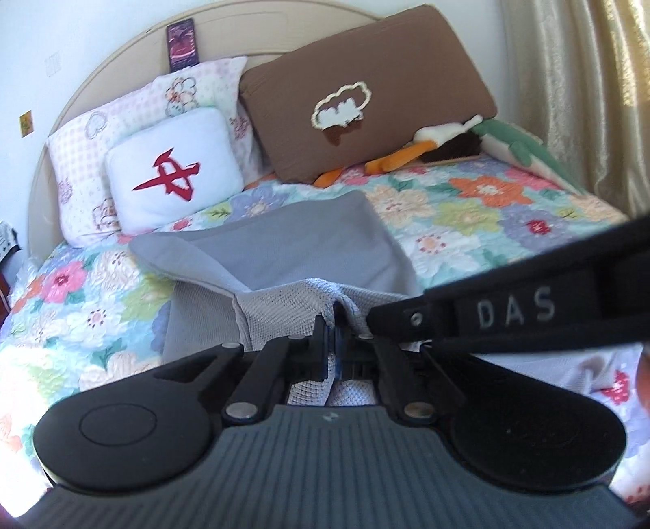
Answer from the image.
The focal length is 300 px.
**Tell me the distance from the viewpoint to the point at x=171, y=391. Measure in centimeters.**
6 centimeters.

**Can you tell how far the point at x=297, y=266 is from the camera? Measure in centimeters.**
45 centimeters.

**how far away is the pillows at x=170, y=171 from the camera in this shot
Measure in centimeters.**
62 centimeters.

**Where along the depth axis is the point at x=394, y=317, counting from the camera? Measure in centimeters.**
12 centimeters.

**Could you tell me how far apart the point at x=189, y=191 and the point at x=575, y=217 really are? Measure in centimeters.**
84 centimeters.

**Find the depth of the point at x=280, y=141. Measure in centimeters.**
69 centimeters.

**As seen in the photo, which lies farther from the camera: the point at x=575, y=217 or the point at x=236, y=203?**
The point at x=236, y=203.

